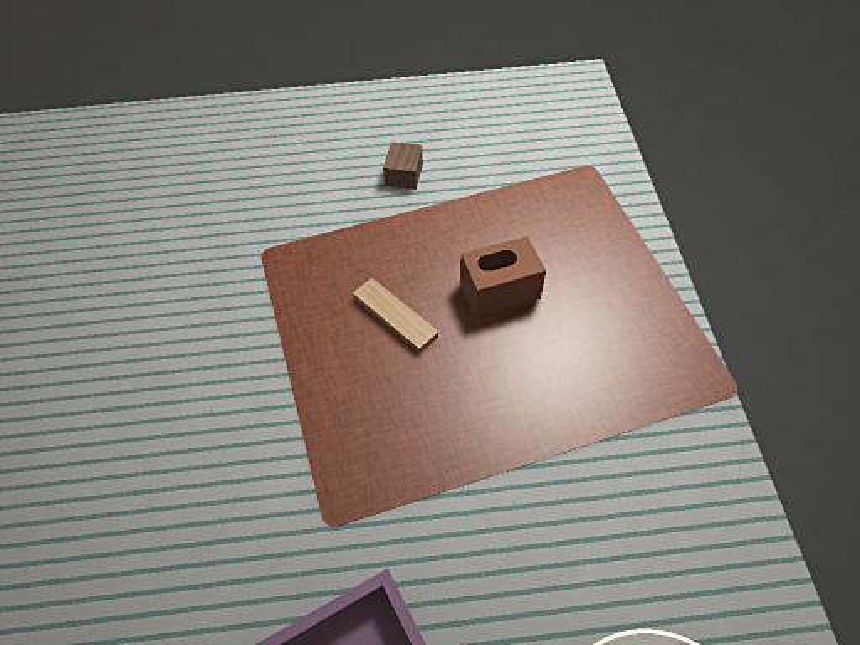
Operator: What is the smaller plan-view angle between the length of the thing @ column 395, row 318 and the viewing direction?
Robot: ~44 degrees
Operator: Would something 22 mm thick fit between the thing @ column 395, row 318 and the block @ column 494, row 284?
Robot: yep
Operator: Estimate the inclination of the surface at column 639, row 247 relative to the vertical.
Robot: ~88 degrees
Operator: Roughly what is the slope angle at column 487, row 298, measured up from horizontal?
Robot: ~90 degrees
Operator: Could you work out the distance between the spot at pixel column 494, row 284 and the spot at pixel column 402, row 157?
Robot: ~186 mm
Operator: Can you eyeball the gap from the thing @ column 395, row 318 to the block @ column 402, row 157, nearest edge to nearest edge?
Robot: ~120 mm
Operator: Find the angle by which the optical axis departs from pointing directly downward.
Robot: ~33 degrees
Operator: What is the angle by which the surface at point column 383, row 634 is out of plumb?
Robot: ~90 degrees
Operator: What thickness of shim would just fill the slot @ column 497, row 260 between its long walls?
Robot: ~17 mm
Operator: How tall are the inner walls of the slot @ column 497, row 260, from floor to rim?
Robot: ~22 mm
